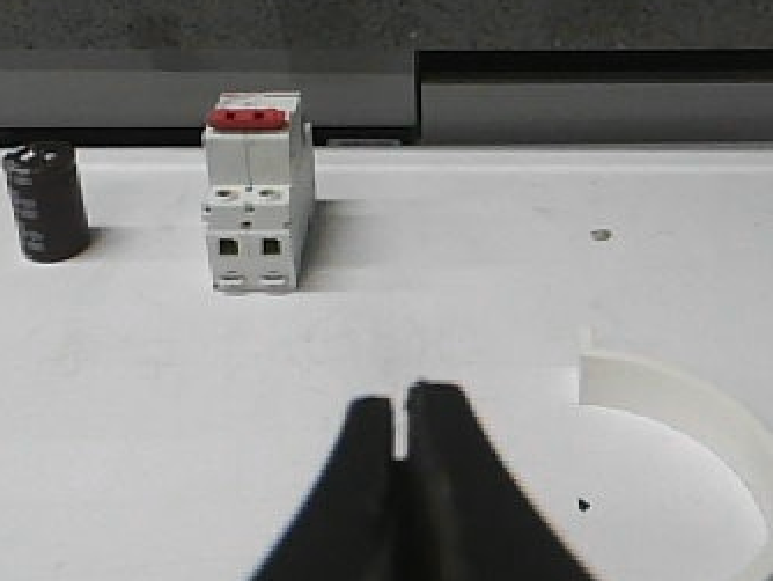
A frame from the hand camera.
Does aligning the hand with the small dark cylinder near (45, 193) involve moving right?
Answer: no
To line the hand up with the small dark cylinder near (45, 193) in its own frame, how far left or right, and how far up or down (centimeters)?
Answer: left 15.5 cm / down 11.0 cm
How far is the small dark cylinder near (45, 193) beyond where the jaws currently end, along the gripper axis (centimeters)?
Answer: 35.3 cm
